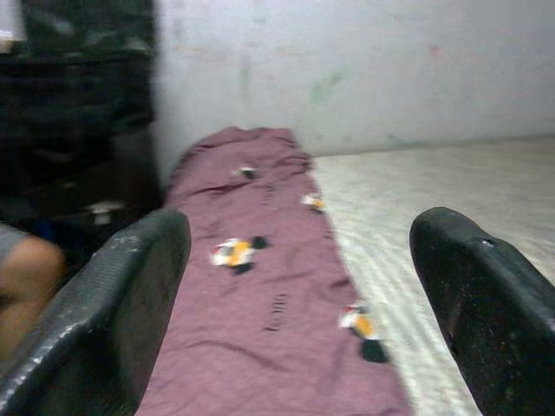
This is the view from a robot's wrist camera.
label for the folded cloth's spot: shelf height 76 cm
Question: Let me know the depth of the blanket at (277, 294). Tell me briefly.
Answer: From where the picture was taken, the blanket at (277, 294) is about 65.4 cm away.

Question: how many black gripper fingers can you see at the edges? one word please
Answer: two

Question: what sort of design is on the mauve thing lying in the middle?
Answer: small cartoon figures and dark markings

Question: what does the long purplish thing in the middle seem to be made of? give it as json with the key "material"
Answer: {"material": "fabric"}

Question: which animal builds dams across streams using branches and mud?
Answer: beavers build dams out of branches and mud.

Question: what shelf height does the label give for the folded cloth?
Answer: the label gives a shelf height of 76 cm.

